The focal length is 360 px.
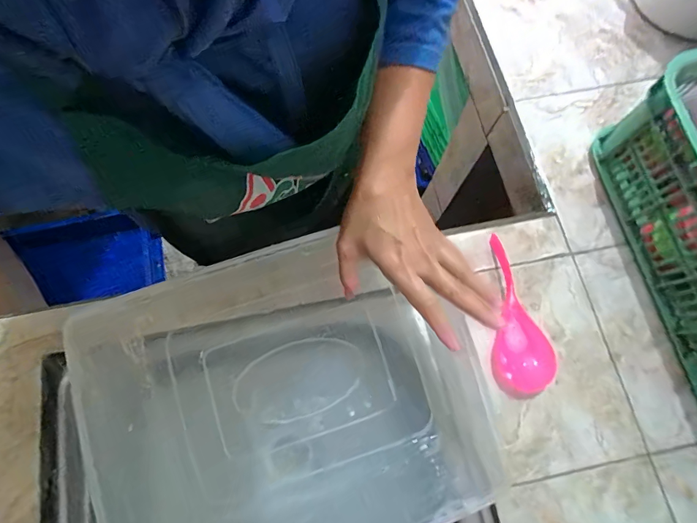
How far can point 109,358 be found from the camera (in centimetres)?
36.1

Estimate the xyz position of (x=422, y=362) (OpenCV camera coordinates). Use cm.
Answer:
(9.4, 13.0, 46.4)

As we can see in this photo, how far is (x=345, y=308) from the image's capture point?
459mm

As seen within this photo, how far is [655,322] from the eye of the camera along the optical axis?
462 millimetres

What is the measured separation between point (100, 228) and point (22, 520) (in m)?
0.338

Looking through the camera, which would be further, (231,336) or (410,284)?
(231,336)

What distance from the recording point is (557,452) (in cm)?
42.6

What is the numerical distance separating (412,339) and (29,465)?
1.523 ft

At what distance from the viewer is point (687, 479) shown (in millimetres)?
421

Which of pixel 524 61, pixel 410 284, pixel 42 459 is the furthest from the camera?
pixel 524 61

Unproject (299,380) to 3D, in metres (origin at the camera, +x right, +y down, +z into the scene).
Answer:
(-0.061, 0.148, 0.449)

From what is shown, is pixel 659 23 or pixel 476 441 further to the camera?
pixel 659 23

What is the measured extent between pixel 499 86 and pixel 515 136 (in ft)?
0.291

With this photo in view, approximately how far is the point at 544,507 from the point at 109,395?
48.8 centimetres

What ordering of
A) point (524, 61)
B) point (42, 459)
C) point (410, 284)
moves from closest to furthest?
point (410, 284) < point (42, 459) < point (524, 61)

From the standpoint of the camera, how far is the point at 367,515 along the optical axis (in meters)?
0.399

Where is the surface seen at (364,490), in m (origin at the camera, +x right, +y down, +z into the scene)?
(0.018, 0.263, 0.414)

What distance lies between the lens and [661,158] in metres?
0.430

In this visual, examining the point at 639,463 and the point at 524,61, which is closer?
the point at 639,463

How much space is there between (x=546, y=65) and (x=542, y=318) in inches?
15.61

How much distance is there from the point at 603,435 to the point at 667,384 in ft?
0.344

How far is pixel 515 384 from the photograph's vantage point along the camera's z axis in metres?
0.436

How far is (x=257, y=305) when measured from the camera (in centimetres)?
45.5
